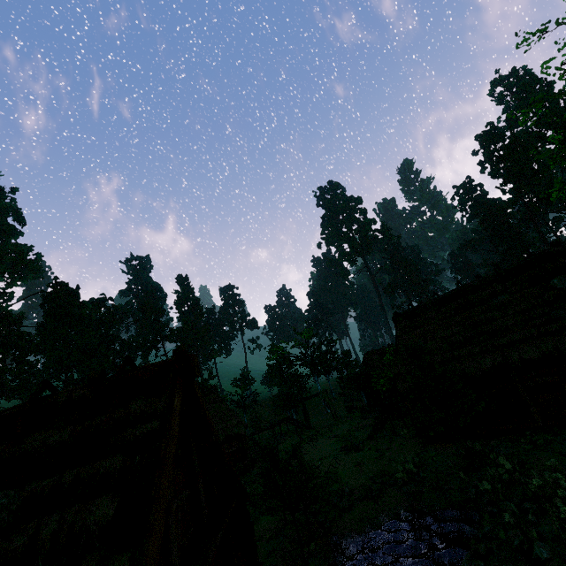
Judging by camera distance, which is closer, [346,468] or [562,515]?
[562,515]

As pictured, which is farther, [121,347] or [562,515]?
[121,347]

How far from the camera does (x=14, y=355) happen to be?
3925 centimetres

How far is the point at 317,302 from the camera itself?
7581cm

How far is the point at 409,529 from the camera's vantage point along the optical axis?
12.1m

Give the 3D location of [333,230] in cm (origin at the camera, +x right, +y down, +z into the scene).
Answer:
(1352, -1399, 7525)

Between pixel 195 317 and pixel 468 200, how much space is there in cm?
7132

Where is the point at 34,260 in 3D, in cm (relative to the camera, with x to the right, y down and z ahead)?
(-4434, -402, 5041)

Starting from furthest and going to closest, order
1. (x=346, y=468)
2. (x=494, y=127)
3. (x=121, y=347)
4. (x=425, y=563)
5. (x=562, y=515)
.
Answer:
(x=494, y=127), (x=121, y=347), (x=346, y=468), (x=425, y=563), (x=562, y=515)

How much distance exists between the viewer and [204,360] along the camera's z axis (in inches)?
2495

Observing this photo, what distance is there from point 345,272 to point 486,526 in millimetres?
68264

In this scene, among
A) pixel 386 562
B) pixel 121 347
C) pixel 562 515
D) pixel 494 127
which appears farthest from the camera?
pixel 494 127

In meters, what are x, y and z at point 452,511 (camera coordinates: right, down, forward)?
(7.09, 9.57, 11.85)

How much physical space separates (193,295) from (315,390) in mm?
37050

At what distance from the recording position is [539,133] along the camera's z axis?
55.1 m

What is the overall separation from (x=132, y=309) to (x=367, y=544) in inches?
2618

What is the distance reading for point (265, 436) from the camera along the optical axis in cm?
3756

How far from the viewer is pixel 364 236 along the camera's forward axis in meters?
69.2

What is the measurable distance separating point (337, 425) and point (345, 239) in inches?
1981

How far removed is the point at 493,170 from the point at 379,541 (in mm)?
74844

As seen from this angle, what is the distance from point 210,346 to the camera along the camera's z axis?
6800 cm

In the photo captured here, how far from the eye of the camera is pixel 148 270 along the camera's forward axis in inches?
2982
